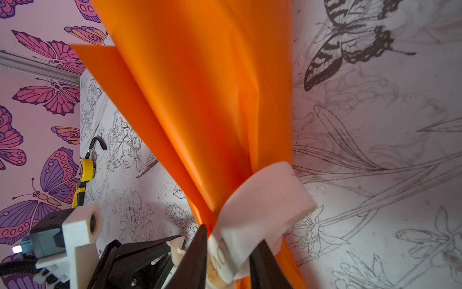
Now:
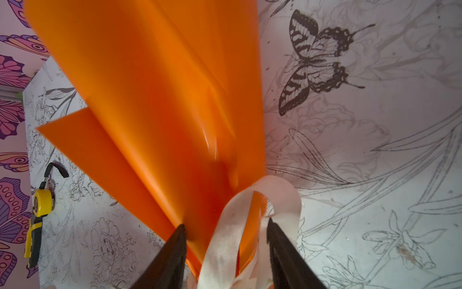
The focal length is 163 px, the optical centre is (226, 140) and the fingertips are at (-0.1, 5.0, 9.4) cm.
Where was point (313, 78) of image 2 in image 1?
[348, 47]
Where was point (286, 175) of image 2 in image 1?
[306, 156]
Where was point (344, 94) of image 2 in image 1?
[387, 64]
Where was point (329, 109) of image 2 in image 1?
[365, 82]
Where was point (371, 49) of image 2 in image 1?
[430, 5]
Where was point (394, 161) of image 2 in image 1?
[450, 145]
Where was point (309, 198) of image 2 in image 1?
[331, 183]
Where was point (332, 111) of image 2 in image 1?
[368, 84]
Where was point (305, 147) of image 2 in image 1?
[331, 126]
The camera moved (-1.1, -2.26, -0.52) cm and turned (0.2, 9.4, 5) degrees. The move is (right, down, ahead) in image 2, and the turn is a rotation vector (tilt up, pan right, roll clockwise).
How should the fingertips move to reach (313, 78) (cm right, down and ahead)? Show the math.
In image 1: (348, 47)
Lens distortion: small
Without the rotation = (348, 47) rotated by (-0.2, -9.4, -5) degrees = (303, 48)
Disparity in y = 48 - 78 = -30 px
Pixels from centre = 48 - 140 = -92 px
Depth = (focal length * move down - pixels from centre * move ahead) / disparity = (163 * (-2.26) - (-92) * (-0.52)) / (-30) = (-368.38 - 47.84) / (-30) = -416.22 / (-30) = 13.9 cm
Right of the camera ≈ 7.4 cm
Down from the camera ≈ -5.0 cm
From the fingertips = (right, down, depth) - fingertips = (7.4, -5.0, 13.9) - (-0.1, 5.0, 9.4) = (7.5, -10.0, 4.5) cm
Would closing now pinch that exact spot? no
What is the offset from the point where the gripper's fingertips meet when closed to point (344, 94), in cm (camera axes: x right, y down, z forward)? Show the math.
In image 1: (387, 64)
Lens distortion: small
Without the rotation = (387, 64) rotated by (-0.2, -9.4, -5) degrees = (335, 63)
Disparity in y = 63 - 94 = -31 px
Pixels from centre = 63 - 140 = -77 px
Depth = (focal length * move down - pixels from centre * move ahead) / disparity = (163 * (-2.26) - (-77) * (-0.52)) / (-31) = (-368.38 - 40.04) / (-31) = -408.42 / (-31) = 13.2 cm
Right of the camera ≈ 9.6 cm
Down from the camera ≈ -3.5 cm
From the fingertips = (right, down, depth) - fingertips = (9.6, -3.5, 13.2) - (-0.1, 5.0, 9.4) = (9.7, -8.5, 3.8) cm
Would closing now pinch that exact spot? no
